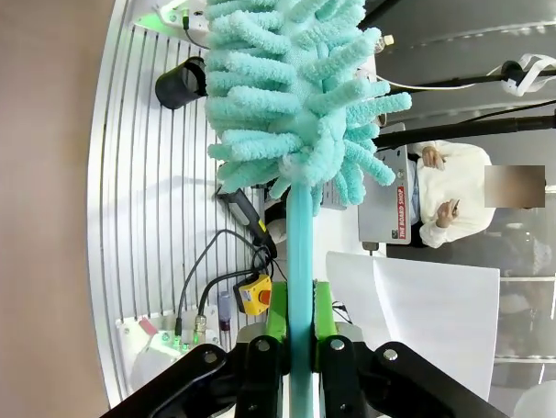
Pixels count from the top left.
Q: Figure out whether pixel 294,56 or pixel 107,125 is nearer the camera.
A: Pixel 294,56
Q: Figure out whether pixel 174,39 or pixel 356,409 is nearer the camera.
A: Pixel 356,409
Q: Figure out whether pixel 443,337 or pixel 435,377 is nearer the camera.
A: Pixel 435,377
Q: how far is pixel 268,143 from pixel 174,39 in real life
No need to be exact.
A: 0.52 m
Q: Pixel 268,143 is how far from the camera? No need to be exact.
A: 0.11 m
